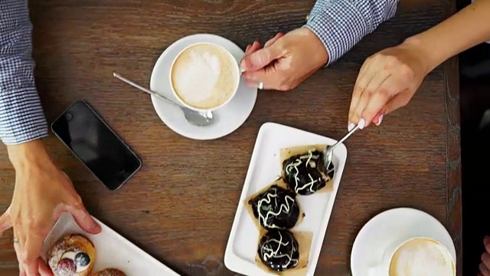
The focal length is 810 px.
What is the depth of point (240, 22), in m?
1.109
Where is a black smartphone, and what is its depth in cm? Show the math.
Position in the image: (96, 145)
Opposite edges: (63, 112), (129, 178)
Span in pixels = √((129 − 63)² + (178 − 112)²) = 93 px
True span ≈ 12.4 cm
Distance = focal length × true span / span in pixels = 810 × 12.4 / 93 = 108.0 cm
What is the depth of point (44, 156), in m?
1.065
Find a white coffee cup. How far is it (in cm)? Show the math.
Position in the image: (204, 77)
Opposite edges: (170, 83), (239, 70)
Span in pixels = √((239 − 170)² + (83 − 70)²) = 70 px
True span ≈ 9.1 cm
Distance = focal length × true span / span in pixels = 810 × 9.1 / 70 = 105.3 cm
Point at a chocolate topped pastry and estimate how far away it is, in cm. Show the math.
Position in the image: (307, 172)
Opposite edges: (284, 174), (333, 170)
Span in pixels = √((333 − 284)² + (174 − 170)²) = 49 px
True span ≈ 6.5 cm
Distance = focal length × true span / span in pixels = 810 × 6.5 / 49 = 107.4 cm
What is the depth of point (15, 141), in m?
1.060
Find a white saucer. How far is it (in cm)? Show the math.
Position in the image: (220, 115)
Opposite edges: (160, 57), (237, 128)
Span in pixels = √((237 − 160)² + (128 − 57)²) = 105 px
True span ≈ 14.1 cm
Distance = focal length × true span / span in pixels = 810 × 14.1 / 105 = 108.8 cm
